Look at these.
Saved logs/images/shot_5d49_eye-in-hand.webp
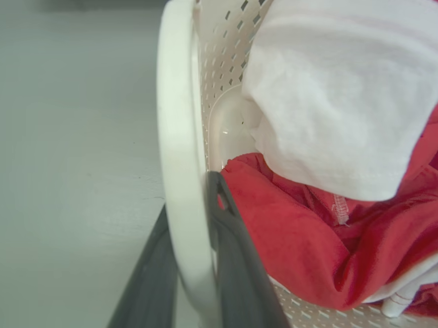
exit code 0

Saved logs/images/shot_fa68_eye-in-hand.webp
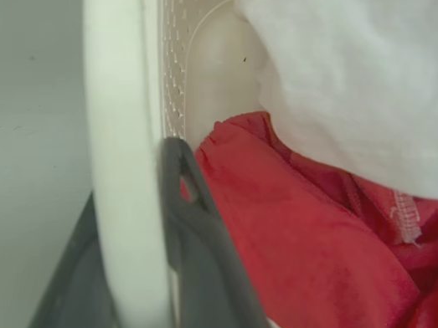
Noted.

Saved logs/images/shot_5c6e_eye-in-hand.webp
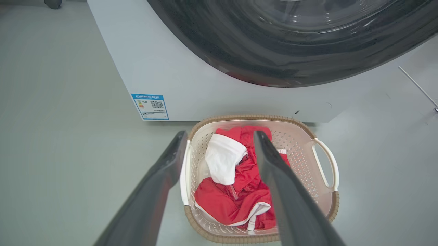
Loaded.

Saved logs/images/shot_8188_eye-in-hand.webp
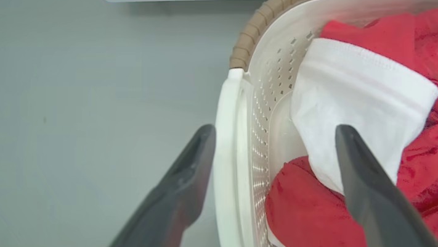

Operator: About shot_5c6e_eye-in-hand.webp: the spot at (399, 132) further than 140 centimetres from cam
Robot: no
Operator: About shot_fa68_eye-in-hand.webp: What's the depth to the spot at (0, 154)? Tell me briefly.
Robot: Estimated at 33.1 centimetres.
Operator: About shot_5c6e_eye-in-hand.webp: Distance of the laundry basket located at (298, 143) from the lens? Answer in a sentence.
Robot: It's about 41.4 centimetres away.
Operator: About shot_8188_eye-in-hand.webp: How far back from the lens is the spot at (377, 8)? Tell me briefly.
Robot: Close to 18.3 centimetres.
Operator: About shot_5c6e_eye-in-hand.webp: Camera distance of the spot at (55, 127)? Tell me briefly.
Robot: 47.1 centimetres or so.
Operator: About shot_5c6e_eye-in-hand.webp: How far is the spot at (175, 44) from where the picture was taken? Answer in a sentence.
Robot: The camera is 27.9 centimetres from the spot at (175, 44).
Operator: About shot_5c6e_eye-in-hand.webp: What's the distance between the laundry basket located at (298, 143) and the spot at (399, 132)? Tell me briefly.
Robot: Approximately 69.2 centimetres.
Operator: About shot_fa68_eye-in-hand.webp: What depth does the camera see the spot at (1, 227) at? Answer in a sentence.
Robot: I'd say 32.7 centimetres.
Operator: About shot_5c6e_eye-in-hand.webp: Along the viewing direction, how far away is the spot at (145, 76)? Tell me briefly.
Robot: Roughly 34.3 centimetres.
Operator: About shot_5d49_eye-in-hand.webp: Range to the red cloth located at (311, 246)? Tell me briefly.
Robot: Somewhere near 12.9 centimetres.
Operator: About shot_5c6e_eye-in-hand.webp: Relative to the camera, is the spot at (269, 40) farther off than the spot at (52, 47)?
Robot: no
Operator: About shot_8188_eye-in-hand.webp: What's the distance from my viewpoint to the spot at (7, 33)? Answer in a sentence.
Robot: The depth is 39.4 centimetres.
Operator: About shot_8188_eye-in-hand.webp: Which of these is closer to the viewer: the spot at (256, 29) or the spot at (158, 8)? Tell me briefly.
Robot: Should be the spot at (256, 29).
